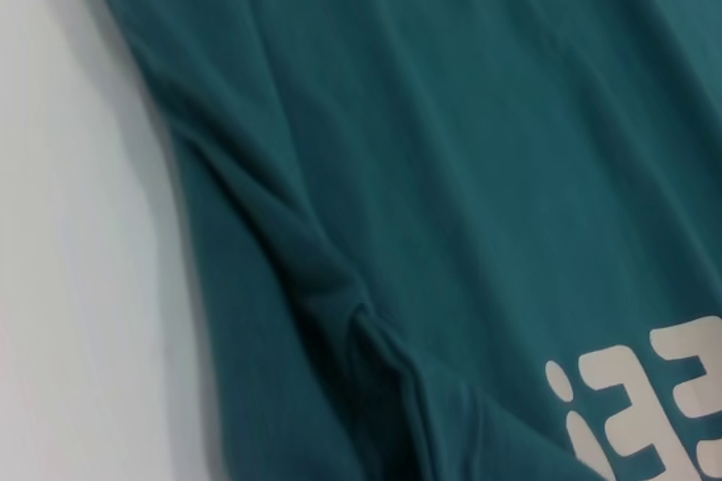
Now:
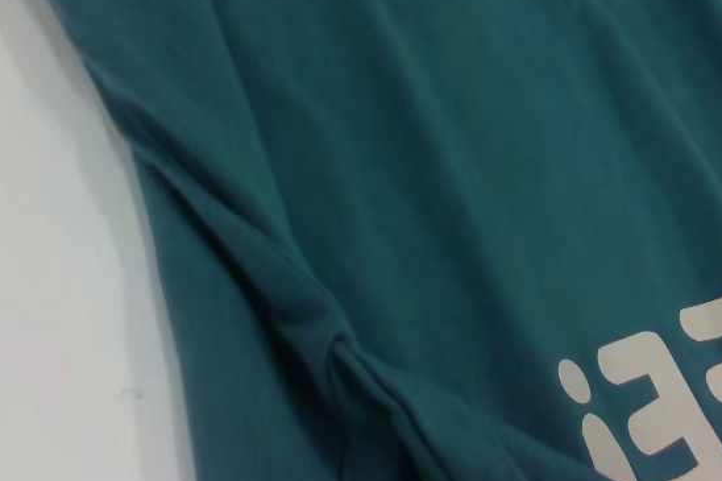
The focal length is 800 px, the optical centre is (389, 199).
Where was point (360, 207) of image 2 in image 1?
[373, 203]
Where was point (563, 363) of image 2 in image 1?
[549, 363]
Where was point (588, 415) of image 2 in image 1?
[571, 412]
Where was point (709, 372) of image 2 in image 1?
[676, 388]
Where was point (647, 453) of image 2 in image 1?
[622, 455]
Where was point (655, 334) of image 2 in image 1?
[629, 348]
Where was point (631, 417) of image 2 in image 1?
[608, 419]
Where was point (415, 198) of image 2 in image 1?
[422, 201]
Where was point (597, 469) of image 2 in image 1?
[579, 459]
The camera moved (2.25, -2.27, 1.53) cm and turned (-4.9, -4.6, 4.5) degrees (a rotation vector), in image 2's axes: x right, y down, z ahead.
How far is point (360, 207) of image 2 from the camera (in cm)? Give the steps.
Match in image 1: (373, 203)
Lens distortion: small
With the camera's turn undone = (373, 203) rotated by (4.9, 4.6, -4.5) degrees = (435, 133)
Shift in x = 435 - 360 = 75 px
Pixels from centre = 435 - 389 = 46 px
Depth = (focal length * move right - pixels from centre * move ahead) / shift = (800 * 2.25 - 46 * 1.53) / 75 = (1800 - 70.38) / 75 = 1729.62 / 75 = 23.1 cm
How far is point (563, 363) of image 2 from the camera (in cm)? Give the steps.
Match in image 1: (549, 363)
Lens distortion: small
With the camera's turn undone = (549, 363) rotated by (4.9, 4.6, -4.5) degrees = (624, 280)
Shift in y = 280 - 363 = -83 px
Pixels from centre = 280 - 199 = 81 px
Depth = (focal length * move down - pixels from centre * move ahead) / shift = (800 * (-2.27) - 81 * 1.53) / (-83) = (-1816 - 123.93) / (-83) = -1939.93 / (-83) = 23.4 cm
